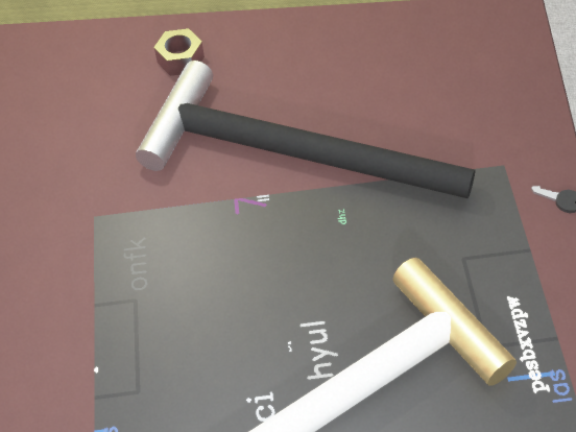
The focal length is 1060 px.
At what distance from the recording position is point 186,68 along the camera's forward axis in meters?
0.954

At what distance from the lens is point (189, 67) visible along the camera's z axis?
0.952 meters

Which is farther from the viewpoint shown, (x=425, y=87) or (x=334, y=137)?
(x=425, y=87)

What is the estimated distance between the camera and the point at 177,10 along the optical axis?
131.3 centimetres

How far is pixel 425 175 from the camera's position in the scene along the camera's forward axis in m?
0.867

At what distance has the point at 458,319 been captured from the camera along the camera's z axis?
0.778 metres

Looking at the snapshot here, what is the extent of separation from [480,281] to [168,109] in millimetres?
306

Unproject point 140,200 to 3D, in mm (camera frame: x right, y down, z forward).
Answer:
(-125, -13, 897)

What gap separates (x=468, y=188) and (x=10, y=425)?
398 mm

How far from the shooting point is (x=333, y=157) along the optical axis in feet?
2.910

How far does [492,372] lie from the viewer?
2.478 feet

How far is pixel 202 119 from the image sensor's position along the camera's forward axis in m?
0.916

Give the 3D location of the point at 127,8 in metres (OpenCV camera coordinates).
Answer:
(-0.197, -0.255, 1.308)

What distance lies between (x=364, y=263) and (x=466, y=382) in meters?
0.128

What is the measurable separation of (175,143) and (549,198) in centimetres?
31.7
